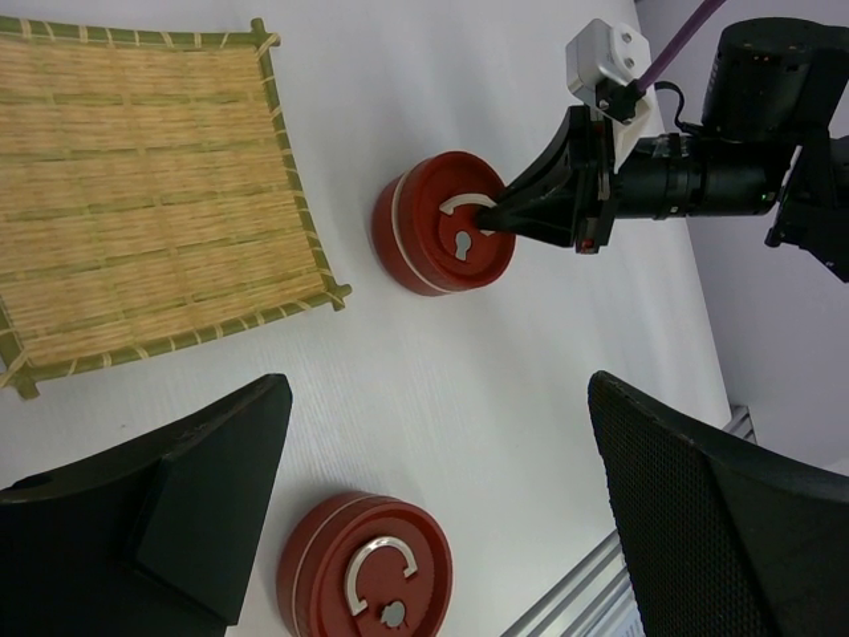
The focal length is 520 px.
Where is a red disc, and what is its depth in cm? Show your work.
Position in the image: (364, 571)
Opposite edges: (280, 564), (450, 564)
Size in pixels = 450 - 280 = 170 px
Real size: about 12.2 cm
Depth = focal length * real size / size in pixels = 520 * 12.2 / 170 = 37.3 cm
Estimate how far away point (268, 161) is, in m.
0.39
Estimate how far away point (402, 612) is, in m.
0.36
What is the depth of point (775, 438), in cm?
87.6
